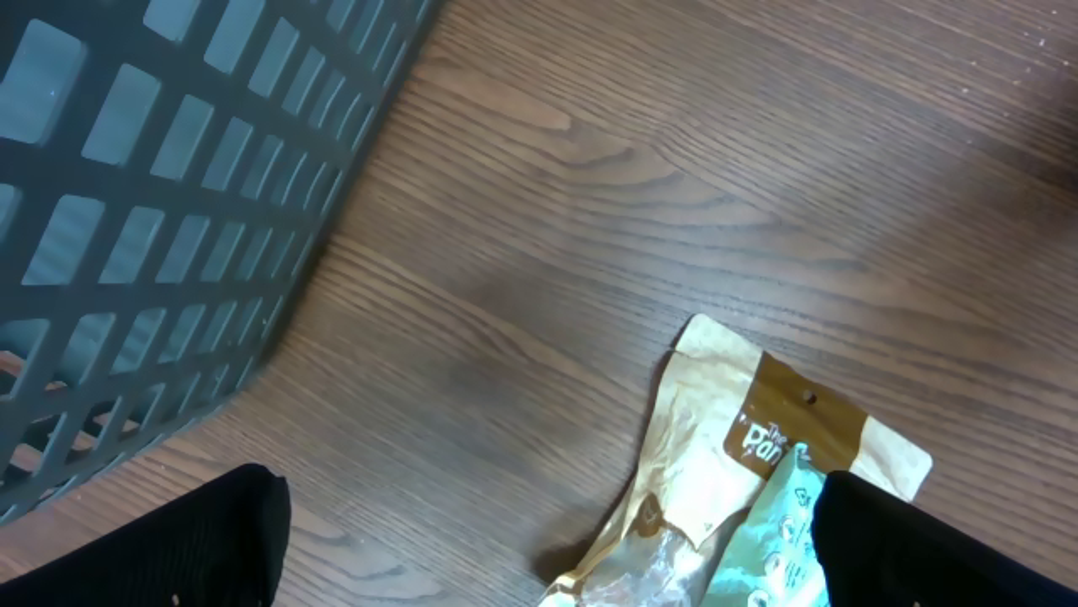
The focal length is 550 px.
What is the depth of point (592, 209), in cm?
31.8
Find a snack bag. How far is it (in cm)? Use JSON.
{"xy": [738, 407], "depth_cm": 28.9}
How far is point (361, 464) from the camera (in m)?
0.33
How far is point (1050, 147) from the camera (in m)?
0.30
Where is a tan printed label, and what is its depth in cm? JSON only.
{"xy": [795, 412], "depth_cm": 29.6}
